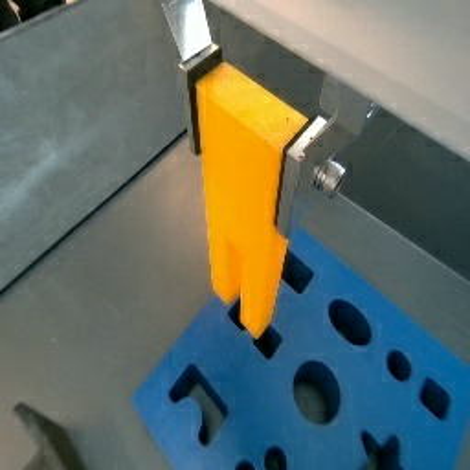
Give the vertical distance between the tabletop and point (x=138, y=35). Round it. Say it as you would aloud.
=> ten centimetres
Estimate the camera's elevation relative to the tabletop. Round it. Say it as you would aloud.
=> thirty-two centimetres
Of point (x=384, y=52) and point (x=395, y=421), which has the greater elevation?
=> point (x=384, y=52)
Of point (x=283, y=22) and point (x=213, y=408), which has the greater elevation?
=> point (x=283, y=22)
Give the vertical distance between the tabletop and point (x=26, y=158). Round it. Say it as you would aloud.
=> six centimetres
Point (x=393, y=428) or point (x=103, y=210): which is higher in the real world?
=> point (x=393, y=428)
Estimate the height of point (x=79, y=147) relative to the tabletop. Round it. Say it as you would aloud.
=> five centimetres
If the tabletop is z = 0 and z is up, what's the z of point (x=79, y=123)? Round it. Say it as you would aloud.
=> six centimetres
